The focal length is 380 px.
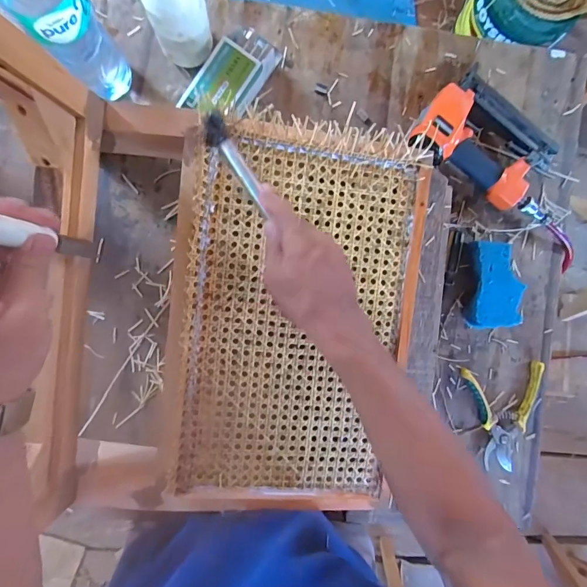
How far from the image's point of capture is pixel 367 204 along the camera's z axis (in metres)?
0.485

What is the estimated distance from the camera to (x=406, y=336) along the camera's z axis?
499mm

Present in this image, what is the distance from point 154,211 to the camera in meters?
0.573

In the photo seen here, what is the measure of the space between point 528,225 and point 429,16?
1095 mm

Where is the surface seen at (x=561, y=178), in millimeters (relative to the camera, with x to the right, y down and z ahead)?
(431, -184, 606)

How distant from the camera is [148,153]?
53.2 centimetres

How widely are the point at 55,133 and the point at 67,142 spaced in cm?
1.7

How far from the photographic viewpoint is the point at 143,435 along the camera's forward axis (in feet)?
1.905

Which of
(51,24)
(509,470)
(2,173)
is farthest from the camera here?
(509,470)

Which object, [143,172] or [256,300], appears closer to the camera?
[256,300]

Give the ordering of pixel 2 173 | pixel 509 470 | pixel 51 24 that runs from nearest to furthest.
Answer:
pixel 51 24
pixel 2 173
pixel 509 470

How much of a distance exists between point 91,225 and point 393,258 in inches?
14.67

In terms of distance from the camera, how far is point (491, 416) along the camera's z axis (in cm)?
62.8

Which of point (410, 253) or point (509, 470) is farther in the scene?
point (509, 470)

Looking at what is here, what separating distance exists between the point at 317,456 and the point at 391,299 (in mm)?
231

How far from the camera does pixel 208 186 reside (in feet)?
1.481

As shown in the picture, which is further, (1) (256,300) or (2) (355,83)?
(2) (355,83)

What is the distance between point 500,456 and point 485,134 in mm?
539

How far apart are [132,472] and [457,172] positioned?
638 mm

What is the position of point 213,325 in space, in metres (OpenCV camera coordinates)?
(-0.099, 0.039, 0.465)

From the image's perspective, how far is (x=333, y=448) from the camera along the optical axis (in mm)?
504

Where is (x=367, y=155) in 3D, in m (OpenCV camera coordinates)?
(0.093, -0.175, 0.477)

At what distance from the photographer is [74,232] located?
419 millimetres
